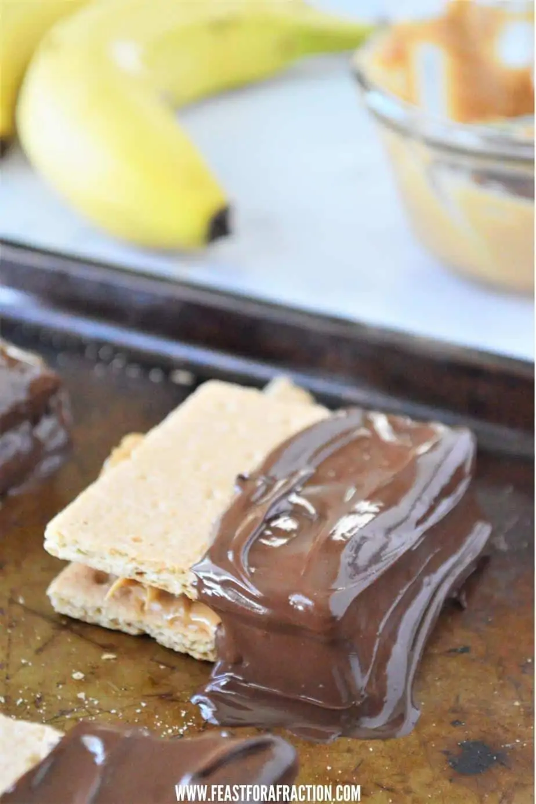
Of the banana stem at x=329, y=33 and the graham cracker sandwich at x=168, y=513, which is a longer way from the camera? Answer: The banana stem.
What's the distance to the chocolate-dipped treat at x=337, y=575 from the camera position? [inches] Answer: Approx. 11.7 in.
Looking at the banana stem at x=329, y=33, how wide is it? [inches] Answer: Approx. 0.5 in.
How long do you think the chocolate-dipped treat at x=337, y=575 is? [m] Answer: Approx. 0.063 m.
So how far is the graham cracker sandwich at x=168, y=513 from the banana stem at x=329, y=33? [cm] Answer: Approx. 25.7 cm.
